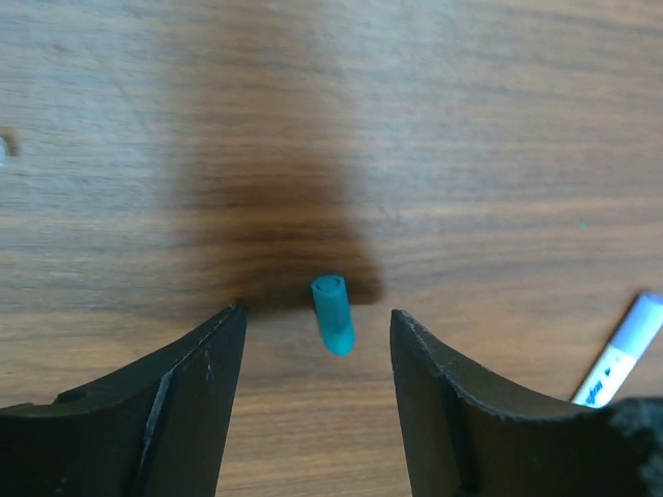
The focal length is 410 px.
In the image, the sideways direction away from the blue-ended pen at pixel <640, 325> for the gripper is left.
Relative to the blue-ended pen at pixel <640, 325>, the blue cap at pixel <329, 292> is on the left in the image.
